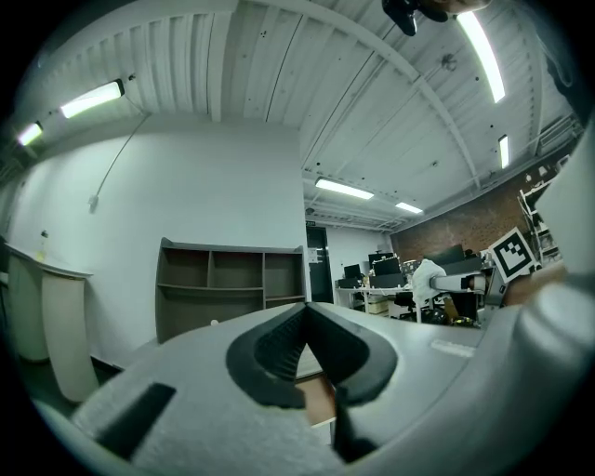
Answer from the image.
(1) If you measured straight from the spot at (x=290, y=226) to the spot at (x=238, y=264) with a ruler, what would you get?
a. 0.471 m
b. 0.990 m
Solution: a
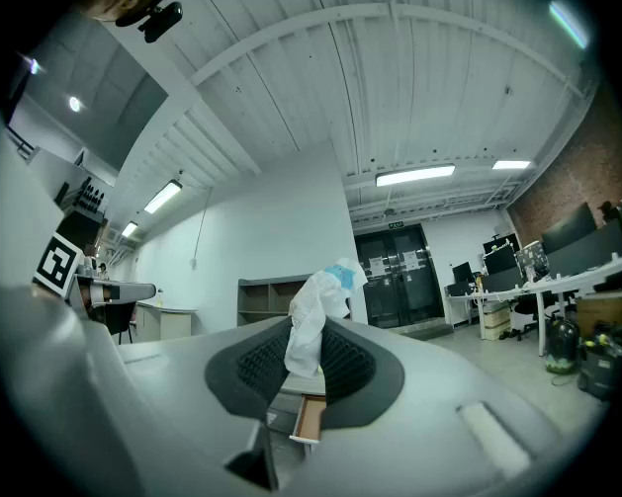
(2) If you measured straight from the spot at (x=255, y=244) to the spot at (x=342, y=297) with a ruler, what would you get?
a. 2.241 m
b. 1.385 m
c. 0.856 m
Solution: b
